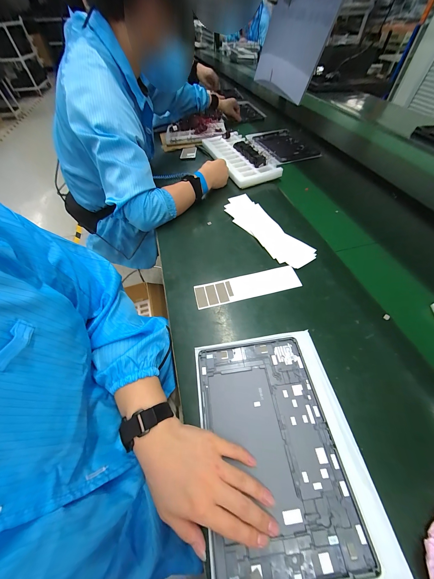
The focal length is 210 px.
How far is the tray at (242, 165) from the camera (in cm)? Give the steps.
Endpoints: (209, 138), (265, 182)
Physical span: about 26.2 cm
Span in the image = sqrt((265 - 209)^2 + (182 - 138)^2) = 71 px
Distance from the camera = focal length * physical span / span in the image = 210 * 26.2 / 71 = 77.5 cm
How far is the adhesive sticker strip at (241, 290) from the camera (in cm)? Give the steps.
Endpoints: (195, 298), (297, 275)
Physical span: about 21.8 cm
Span in the image = sqrt((297 - 195)^2 + (298 - 275)^2) = 105 px
Distance from the camera = focal length * physical span / span in the image = 210 * 21.8 / 105 = 43.6 cm
